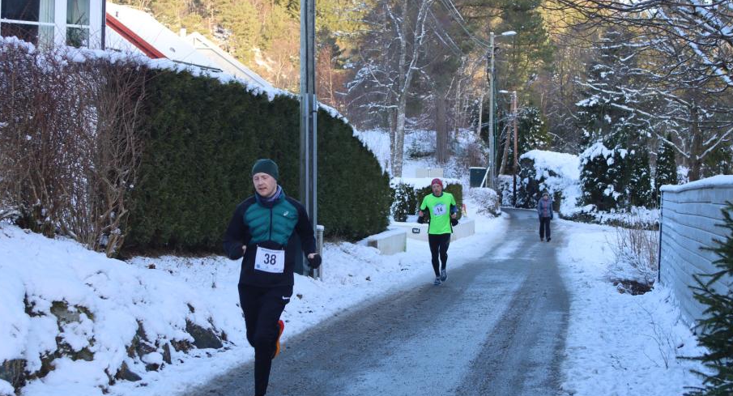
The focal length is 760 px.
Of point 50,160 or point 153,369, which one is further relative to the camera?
point 50,160

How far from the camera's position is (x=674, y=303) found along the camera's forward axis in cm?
939

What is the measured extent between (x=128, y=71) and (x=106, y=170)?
127 cm

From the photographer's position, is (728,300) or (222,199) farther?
(222,199)

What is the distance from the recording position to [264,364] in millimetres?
5301

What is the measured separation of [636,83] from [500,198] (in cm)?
4259

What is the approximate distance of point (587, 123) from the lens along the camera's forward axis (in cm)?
4126

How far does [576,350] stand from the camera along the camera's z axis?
7438 mm

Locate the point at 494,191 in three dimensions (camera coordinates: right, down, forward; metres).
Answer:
(7.01, -0.36, 41.30)

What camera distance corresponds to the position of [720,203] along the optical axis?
267 inches

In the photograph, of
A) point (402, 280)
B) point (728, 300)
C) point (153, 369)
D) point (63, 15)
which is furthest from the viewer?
point (63, 15)

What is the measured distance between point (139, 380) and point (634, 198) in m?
33.7

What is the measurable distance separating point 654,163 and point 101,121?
3286cm

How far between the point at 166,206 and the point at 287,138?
362 centimetres

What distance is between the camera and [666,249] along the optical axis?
36.6ft

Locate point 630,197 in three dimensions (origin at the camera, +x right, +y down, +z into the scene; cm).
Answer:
(1271, -4, 3625)

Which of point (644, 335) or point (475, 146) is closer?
point (644, 335)

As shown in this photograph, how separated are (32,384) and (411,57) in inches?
1453

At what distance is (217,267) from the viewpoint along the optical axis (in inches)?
411

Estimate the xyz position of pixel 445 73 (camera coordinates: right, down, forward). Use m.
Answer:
(4.61, -7.25, 43.80)

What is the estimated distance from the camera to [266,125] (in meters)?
11.9

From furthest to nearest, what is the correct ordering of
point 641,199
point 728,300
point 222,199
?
1. point 641,199
2. point 222,199
3. point 728,300

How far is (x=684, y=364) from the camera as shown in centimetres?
651
